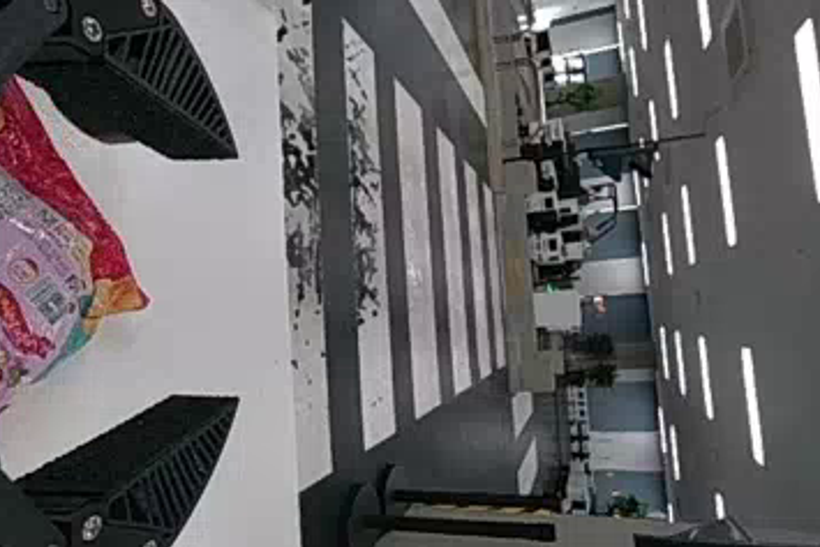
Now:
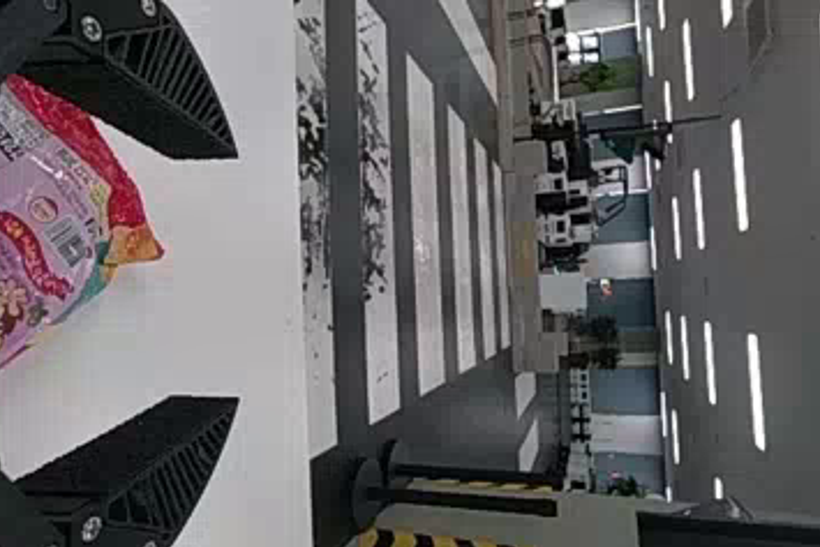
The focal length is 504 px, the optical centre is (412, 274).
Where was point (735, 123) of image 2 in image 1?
[719, 140]
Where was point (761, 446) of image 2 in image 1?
[759, 462]
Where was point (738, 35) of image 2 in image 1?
[717, 55]
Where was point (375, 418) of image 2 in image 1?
[370, 444]
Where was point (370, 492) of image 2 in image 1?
[368, 520]
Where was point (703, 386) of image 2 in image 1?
[700, 401]
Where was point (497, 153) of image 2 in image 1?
[487, 174]
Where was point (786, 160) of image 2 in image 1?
[770, 176]
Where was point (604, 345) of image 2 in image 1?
[600, 362]
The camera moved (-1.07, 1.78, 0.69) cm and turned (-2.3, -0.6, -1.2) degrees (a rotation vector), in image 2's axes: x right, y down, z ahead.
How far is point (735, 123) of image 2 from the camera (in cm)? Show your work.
In image 1: (719, 140)
Lens distortion: small
Corrected for the turn = (719, 140) rotated by (2.3, 0.6, 1.2) degrees = (733, 124)
Disparity in x = 733 - 735 = -2 px, too small to triangulate
Depth by eye ≈ 558.5 cm
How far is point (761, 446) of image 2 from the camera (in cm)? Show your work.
In image 1: (759, 462)
Lens distortion: small
Corrected for the turn = (759, 462) rotated by (2.3, 0.6, 1.2) degrees = (758, 448)
Disparity in x = 758 - 761 = -3 px, too small to triangulate
Depth by eye ≈ 536.0 cm
